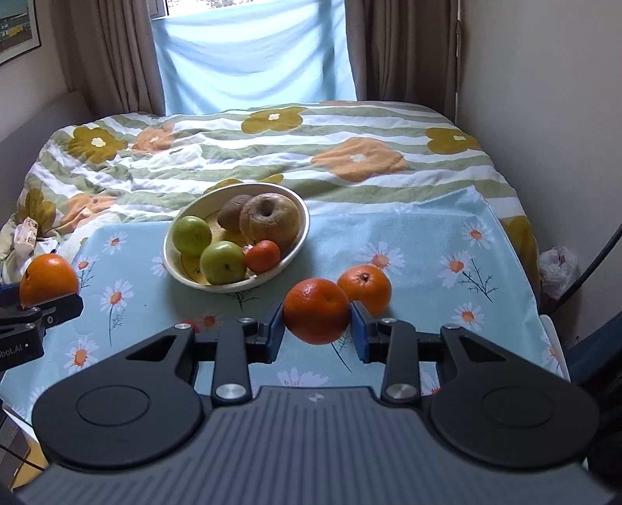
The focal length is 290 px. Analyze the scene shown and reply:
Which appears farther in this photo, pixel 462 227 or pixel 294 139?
pixel 294 139

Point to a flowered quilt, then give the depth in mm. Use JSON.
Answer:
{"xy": [272, 155], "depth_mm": 928}

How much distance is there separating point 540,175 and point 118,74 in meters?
2.04

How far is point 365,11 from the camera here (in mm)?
1061

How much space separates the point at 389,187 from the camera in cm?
76.2

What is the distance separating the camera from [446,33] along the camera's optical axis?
3.400 ft

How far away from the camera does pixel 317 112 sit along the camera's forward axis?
112.1cm

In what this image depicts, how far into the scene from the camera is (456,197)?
0.43 metres

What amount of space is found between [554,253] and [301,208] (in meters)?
0.77

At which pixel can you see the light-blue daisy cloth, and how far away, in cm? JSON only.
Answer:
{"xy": [428, 241], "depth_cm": 37.1}

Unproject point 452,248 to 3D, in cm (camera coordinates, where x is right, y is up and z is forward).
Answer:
(18.5, -1.2, 35.8)

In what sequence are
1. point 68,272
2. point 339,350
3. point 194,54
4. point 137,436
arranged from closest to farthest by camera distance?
point 137,436, point 68,272, point 339,350, point 194,54

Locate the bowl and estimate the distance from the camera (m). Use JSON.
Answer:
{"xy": [177, 268], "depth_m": 0.339}

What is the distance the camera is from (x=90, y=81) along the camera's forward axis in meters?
1.14

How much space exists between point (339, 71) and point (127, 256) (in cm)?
149.0

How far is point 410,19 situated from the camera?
1036mm

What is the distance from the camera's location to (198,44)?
1266 millimetres

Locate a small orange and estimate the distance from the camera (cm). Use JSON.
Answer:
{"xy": [316, 310], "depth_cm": 12.7}

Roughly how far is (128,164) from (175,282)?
3.243 ft

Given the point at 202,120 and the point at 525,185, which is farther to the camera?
the point at 202,120

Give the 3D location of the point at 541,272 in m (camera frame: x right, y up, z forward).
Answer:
(0.637, -0.091, 0.624)
